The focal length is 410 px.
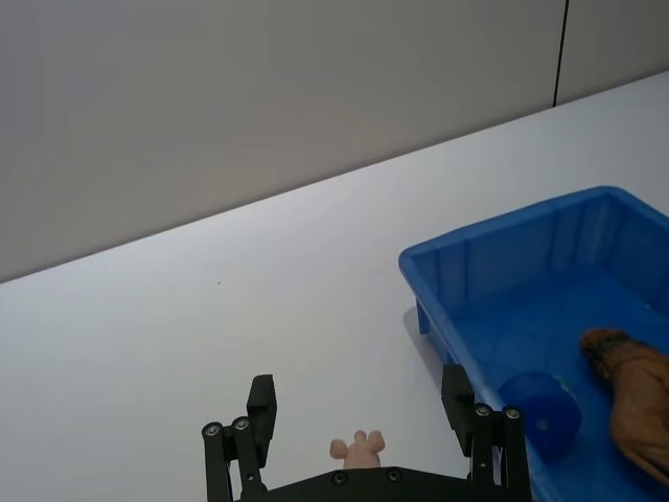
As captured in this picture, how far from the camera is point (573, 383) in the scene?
26.6cm

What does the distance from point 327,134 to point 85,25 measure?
26.4cm

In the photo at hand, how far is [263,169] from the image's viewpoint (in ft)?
1.659

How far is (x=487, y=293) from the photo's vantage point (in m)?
0.318

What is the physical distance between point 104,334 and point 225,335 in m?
0.122

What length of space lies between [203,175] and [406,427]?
0.358 meters

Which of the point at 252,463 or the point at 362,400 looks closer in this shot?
the point at 252,463

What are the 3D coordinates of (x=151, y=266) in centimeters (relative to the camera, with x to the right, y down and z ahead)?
(-20.4, 2.4, 45.2)

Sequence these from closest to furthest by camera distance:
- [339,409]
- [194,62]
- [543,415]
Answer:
[543,415] < [339,409] < [194,62]

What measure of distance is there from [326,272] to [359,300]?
0.051 metres

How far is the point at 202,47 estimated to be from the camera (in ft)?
1.349

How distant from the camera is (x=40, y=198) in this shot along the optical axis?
44.2 cm

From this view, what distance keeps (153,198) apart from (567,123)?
20.92 inches

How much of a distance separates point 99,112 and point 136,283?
0.178m

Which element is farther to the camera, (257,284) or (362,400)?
(257,284)

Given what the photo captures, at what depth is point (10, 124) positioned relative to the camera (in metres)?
0.395

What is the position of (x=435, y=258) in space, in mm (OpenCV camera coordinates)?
(70, 10, 291)

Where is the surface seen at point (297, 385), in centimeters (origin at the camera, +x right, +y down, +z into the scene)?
(-2.9, 10.5, 30.7)

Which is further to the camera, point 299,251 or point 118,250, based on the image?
point 118,250

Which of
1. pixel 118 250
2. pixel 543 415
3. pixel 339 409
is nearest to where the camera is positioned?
pixel 543 415

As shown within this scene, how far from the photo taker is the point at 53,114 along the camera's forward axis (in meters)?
0.402

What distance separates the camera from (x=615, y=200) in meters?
0.295

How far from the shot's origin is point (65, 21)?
1.196ft
